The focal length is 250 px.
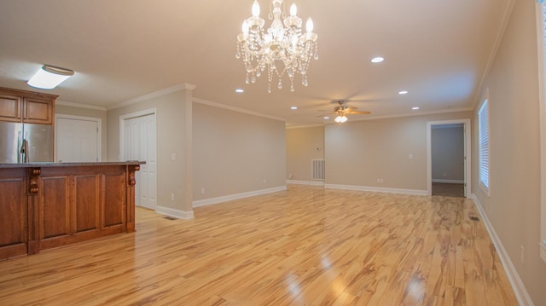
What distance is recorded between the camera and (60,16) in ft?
7.70

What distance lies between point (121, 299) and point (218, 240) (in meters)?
1.50

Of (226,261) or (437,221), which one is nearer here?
(226,261)

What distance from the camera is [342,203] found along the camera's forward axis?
610cm

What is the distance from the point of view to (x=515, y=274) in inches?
85.6

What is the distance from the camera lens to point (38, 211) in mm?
3021

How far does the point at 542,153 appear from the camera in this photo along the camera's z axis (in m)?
1.53

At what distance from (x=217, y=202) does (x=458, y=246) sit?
4.74 metres

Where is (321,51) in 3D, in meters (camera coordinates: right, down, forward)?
(0.59, -1.25, 3.12)

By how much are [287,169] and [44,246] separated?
317 inches

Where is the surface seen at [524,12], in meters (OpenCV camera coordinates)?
(1.82, -1.02, 1.84)

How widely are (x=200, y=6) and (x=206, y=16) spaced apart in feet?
0.51

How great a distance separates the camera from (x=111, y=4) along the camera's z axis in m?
2.17

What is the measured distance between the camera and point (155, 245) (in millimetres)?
3289

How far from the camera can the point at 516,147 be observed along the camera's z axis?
2139 mm

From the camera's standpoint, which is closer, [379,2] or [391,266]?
[379,2]

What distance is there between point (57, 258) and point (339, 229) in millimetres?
3597

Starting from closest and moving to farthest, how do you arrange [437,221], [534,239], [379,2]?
[534,239] < [379,2] < [437,221]

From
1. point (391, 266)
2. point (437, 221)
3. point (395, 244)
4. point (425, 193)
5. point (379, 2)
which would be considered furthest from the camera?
point (425, 193)

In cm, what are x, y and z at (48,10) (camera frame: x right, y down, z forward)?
(-200, -127, 225)

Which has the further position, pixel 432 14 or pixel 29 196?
pixel 29 196

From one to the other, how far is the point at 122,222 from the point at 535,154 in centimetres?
462

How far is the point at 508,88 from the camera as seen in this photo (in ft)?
7.99
